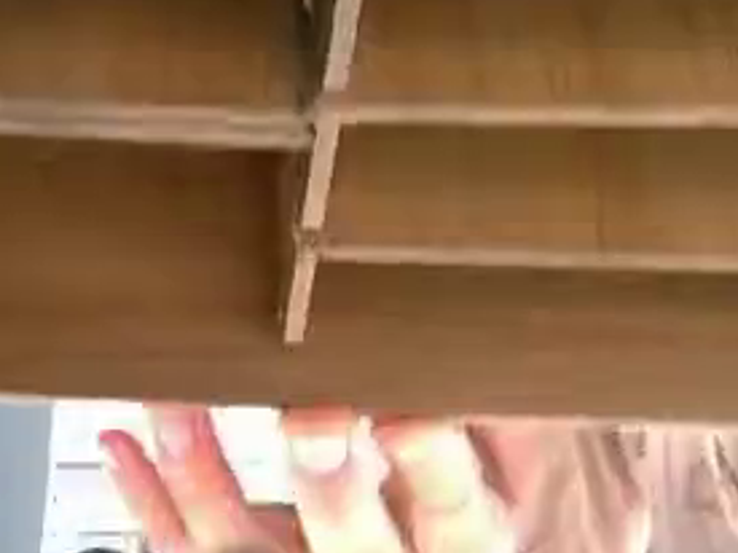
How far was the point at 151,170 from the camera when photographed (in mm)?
224

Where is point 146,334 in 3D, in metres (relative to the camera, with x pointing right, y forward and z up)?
(-0.041, 0.210, -0.010)

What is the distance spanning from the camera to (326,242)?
0.194 m

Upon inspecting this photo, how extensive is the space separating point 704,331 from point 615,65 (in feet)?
0.217

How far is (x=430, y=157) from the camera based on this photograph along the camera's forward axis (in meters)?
0.204

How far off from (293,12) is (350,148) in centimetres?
2.7

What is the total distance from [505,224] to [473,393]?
3.3cm

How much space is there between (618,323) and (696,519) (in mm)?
718

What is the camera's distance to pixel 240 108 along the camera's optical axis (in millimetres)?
176

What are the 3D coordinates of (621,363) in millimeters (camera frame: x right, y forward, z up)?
(43, 226, -16)

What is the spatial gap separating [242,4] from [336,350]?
66 mm

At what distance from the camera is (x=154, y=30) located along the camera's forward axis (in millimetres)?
177

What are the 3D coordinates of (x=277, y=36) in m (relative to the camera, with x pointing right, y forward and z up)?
(-0.014, 0.182, 0.037)

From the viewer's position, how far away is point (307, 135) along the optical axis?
180mm

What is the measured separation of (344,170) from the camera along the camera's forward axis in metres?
0.199

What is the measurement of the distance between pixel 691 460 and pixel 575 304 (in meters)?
0.717

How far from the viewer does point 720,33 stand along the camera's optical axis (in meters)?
0.190

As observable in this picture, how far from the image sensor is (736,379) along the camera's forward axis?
0.751ft

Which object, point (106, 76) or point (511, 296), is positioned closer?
point (106, 76)
